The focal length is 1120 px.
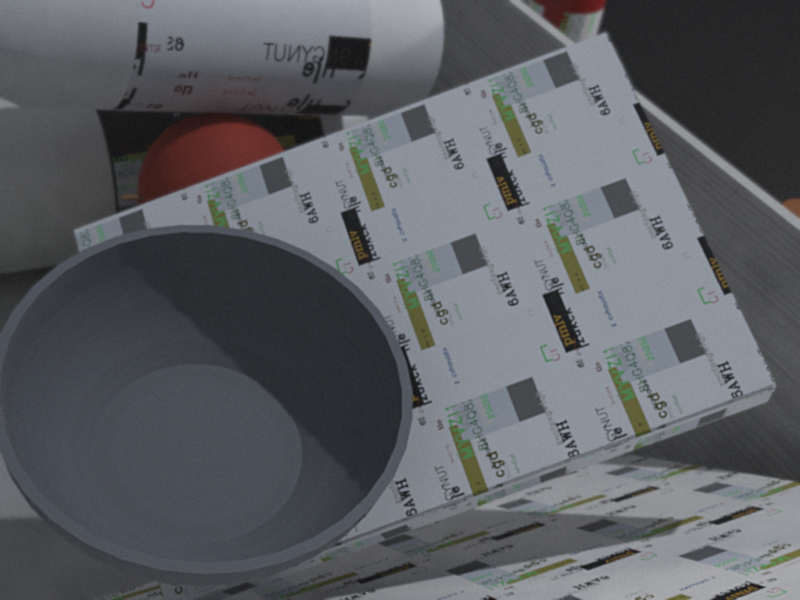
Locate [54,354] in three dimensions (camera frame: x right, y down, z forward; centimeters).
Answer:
(-9.9, 1.6, 32.0)

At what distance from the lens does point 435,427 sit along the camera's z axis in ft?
1.108

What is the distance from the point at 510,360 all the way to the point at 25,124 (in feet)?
0.995

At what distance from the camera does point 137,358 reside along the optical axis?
34.1 centimetres

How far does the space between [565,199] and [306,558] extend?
14.5cm

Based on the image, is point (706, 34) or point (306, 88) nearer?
point (306, 88)

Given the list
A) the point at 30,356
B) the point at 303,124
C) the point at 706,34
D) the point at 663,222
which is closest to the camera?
the point at 30,356

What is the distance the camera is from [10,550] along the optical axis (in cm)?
44.0

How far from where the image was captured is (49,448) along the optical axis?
0.309m

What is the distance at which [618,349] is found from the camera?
1.108ft

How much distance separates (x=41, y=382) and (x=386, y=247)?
0.375 ft

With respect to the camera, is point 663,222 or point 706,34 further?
point 706,34

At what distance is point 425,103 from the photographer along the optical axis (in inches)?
14.81

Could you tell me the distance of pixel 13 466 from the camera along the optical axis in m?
0.275

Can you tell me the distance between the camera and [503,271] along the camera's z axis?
13.84 inches

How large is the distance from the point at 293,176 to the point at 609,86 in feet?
0.358

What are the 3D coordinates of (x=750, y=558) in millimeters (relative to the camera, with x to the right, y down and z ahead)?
(98, 72, 312)

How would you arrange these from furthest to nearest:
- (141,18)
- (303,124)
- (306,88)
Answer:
1. (303,124)
2. (306,88)
3. (141,18)

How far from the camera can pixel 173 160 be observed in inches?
19.13

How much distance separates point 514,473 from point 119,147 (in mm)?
303

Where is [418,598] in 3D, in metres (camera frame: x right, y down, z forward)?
(0.005, 0.087, 0.325)

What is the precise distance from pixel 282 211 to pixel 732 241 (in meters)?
0.176

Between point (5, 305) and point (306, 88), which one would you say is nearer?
point (306, 88)
